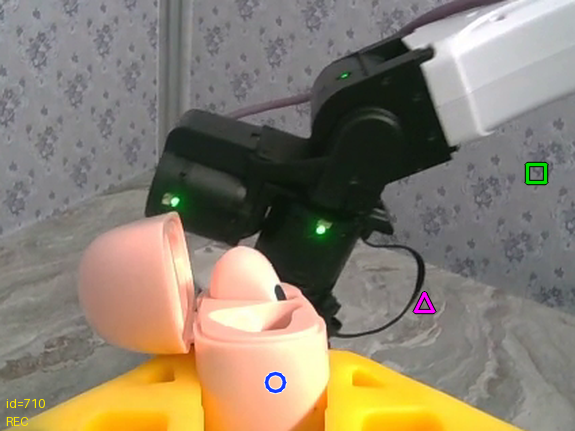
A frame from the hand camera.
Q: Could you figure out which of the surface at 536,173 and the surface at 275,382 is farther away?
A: The surface at 536,173
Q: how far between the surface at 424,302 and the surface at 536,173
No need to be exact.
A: 23 centimetres
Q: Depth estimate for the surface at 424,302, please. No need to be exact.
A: 67 centimetres
